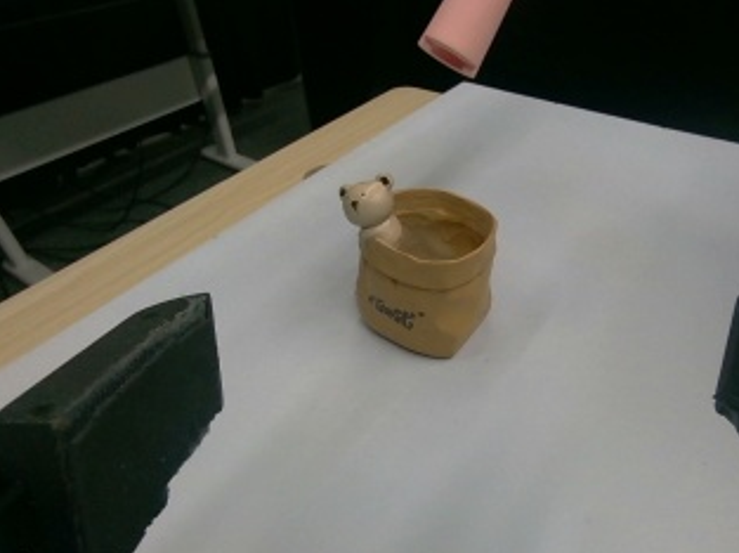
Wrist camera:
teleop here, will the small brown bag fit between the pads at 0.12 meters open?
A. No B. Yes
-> B.
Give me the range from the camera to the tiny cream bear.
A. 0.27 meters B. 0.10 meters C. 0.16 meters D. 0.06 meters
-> A.
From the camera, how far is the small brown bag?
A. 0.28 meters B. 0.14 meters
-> A.
